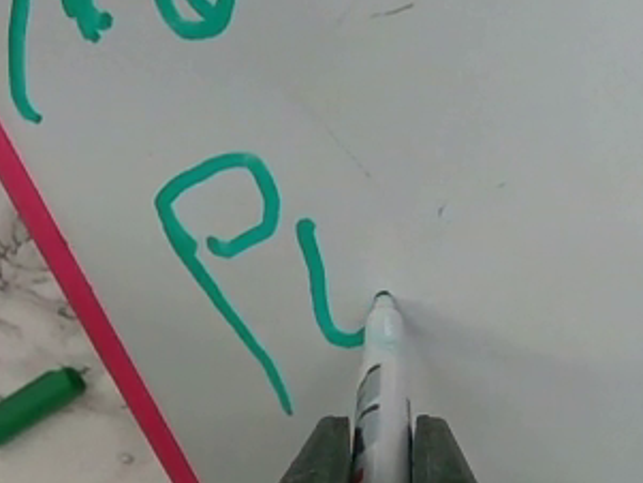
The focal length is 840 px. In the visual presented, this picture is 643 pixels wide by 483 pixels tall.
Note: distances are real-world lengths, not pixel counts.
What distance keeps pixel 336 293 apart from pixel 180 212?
0.036 metres

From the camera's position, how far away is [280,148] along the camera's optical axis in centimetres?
17.3

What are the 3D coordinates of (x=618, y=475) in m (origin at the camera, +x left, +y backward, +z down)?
(-0.073, -0.195, 0.057)

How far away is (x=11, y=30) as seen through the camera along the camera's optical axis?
0.168 meters

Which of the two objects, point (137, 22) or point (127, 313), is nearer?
point (137, 22)

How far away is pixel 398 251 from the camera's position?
7.03 inches

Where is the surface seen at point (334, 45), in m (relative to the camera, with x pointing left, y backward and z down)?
(-0.003, -0.165, -0.037)

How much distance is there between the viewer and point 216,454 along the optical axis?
19.9 centimetres

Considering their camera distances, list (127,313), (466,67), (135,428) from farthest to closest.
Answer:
(135,428) → (127,313) → (466,67)

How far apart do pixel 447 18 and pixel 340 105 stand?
1.04 inches

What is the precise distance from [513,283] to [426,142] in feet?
0.120

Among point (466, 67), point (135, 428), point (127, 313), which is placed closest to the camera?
point (466, 67)

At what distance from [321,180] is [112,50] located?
4.6cm

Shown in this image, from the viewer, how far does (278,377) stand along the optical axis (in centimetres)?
19.1

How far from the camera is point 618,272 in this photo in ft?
0.580

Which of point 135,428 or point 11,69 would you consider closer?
point 11,69

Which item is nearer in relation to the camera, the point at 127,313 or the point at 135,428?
the point at 127,313

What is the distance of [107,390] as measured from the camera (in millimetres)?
304

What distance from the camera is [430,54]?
164 millimetres

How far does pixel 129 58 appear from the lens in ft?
0.553

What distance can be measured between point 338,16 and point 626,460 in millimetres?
122

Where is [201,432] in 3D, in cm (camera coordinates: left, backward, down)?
(2.8, -19.7, 4.5)

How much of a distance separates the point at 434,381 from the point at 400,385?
1.63 inches
